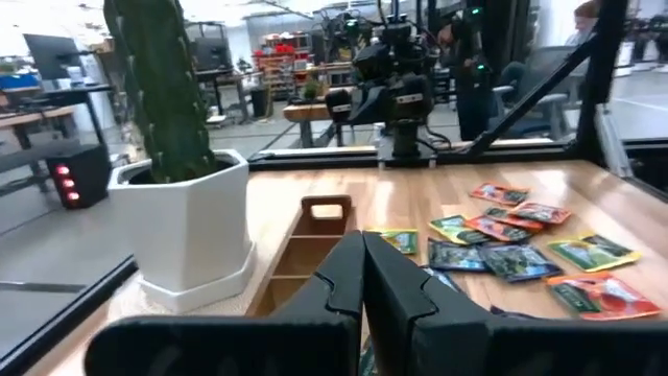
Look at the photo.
i need the depth for pixel (533, 282)
=> about 13.4 in
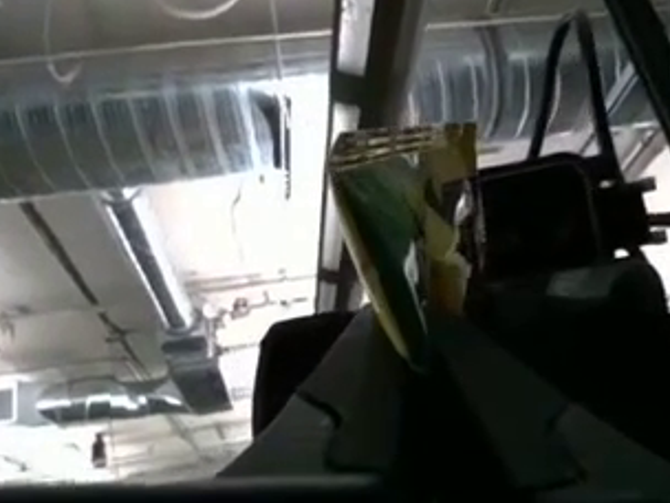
i need the depth for pixel (347, 453)
=> about 2.5 in
